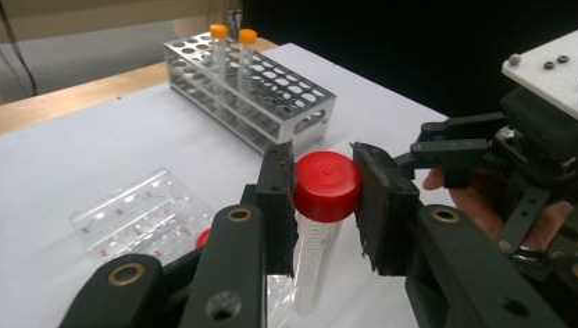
Find the distance between the spot at column 346, row 235 and the camera. [inches] -> 12.7 inches
Depth-wise, which is further back, the spot at column 167, row 13 or the spot at column 159, row 49? -> the spot at column 159, row 49
What depth would a depth sensor at the camera report for the spot at column 353, row 39 in inches? -> 48.0 inches
How far is the spot at column 235, row 188 from where the picture was taken in inches? -> 13.8 inches
Let me know how far beyond the spot at column 79, row 167 the spot at column 334, row 149 sits along the viewing direction. [inches] -> 3.4 inches
